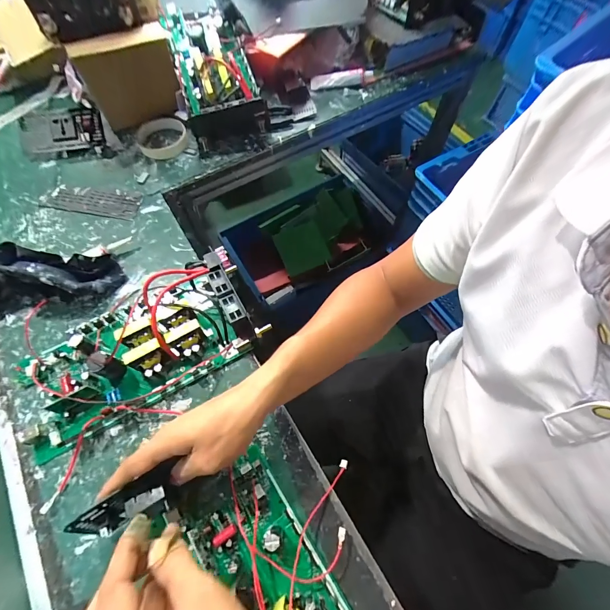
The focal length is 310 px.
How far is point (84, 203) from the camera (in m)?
0.495
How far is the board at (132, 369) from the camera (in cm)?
37.3
